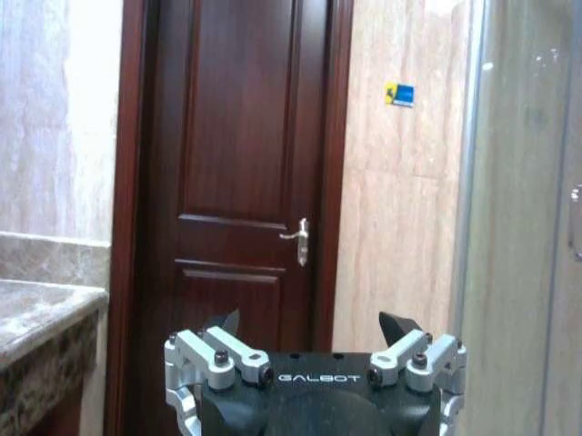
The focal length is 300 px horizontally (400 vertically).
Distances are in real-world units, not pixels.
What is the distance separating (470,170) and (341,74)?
23.57 inches

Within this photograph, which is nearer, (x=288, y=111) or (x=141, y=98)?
(x=141, y=98)

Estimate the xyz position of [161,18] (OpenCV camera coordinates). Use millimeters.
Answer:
(-527, -599, 1163)

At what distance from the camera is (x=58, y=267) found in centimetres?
102.0

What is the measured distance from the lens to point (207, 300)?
119.7 cm

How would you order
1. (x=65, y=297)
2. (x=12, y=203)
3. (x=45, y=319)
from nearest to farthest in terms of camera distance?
(x=45, y=319) < (x=65, y=297) < (x=12, y=203)

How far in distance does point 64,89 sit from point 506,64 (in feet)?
5.271

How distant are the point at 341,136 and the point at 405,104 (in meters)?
0.296

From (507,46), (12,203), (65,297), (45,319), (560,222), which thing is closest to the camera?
(45,319)

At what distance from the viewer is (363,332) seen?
3.872ft

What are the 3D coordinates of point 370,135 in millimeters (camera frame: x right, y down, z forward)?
(301, -256, 1182)

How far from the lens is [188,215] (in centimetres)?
118.3

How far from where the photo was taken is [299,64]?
4.057 ft

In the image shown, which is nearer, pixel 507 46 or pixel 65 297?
pixel 65 297

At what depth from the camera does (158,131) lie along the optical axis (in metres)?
1.165

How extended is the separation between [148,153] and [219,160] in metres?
0.267

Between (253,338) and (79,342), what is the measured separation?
59.2cm

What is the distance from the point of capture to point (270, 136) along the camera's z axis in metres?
1.225

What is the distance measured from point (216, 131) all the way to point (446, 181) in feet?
3.143

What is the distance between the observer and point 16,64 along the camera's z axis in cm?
101.9

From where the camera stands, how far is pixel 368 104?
118.1 cm

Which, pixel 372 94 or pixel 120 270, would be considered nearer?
pixel 120 270

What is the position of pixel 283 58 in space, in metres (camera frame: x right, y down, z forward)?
(-0.050, -0.507, 1.229)
